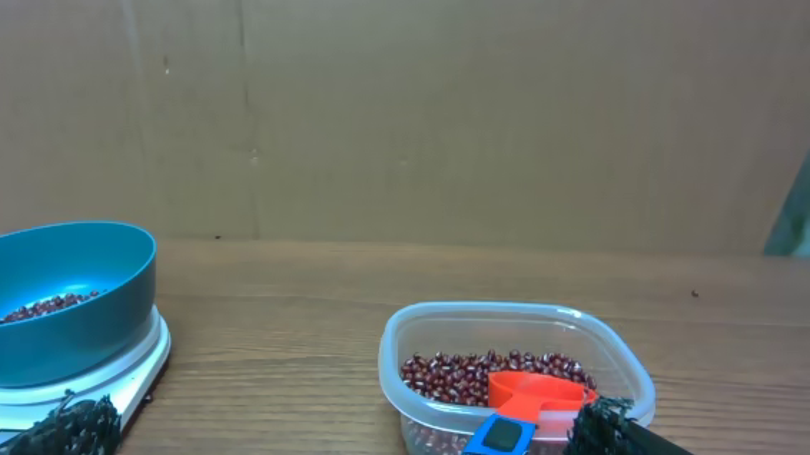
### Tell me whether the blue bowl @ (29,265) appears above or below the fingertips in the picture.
above

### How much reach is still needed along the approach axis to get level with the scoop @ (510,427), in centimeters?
approx. 9.4cm

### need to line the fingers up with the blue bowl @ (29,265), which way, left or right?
left

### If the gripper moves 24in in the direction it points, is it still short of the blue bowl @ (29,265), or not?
no

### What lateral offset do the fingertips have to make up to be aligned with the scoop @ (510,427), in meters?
right 0.076m

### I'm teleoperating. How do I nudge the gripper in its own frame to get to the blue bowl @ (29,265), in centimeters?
left 28.1cm, down 10.4cm and forward 28.9cm

